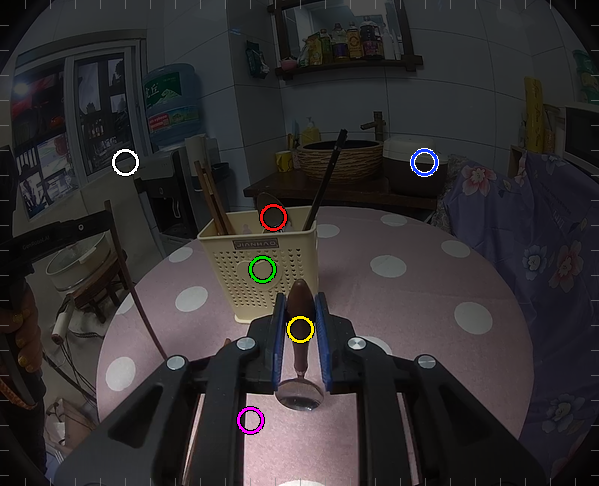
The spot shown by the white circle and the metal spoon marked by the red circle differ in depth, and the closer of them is the metal spoon marked by the red circle.
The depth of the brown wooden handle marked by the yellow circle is 111mm.
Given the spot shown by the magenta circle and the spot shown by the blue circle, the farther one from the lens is the spot shown by the blue circle.
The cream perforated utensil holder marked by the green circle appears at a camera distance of 269mm.
